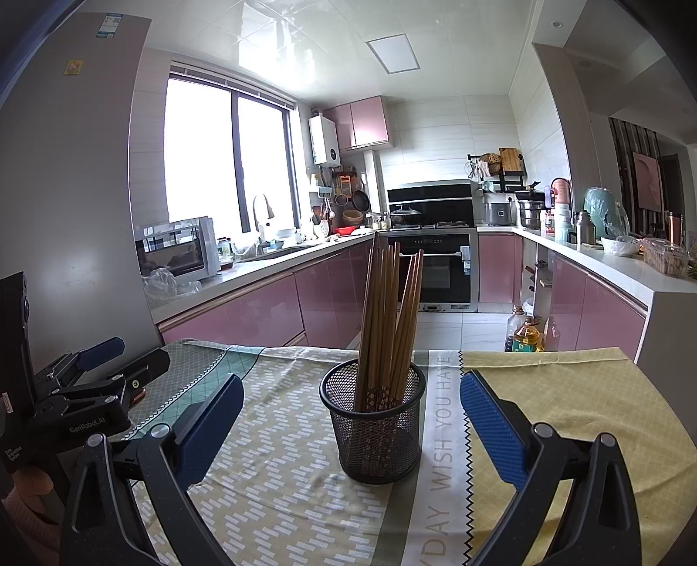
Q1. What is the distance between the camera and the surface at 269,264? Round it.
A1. It's about 111 centimetres away.

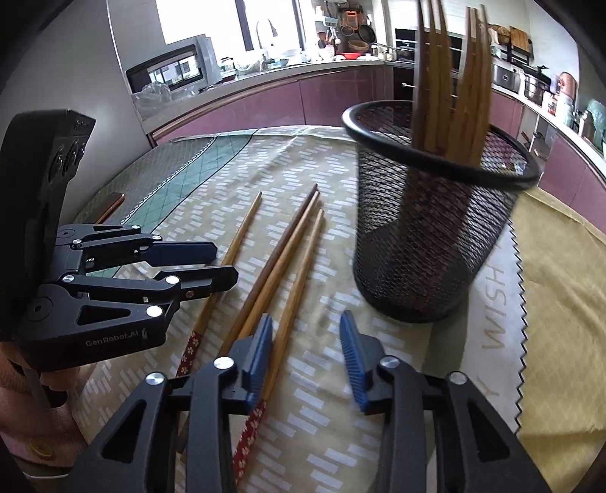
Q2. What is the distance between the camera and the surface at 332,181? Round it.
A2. It's about 22 centimetres away.

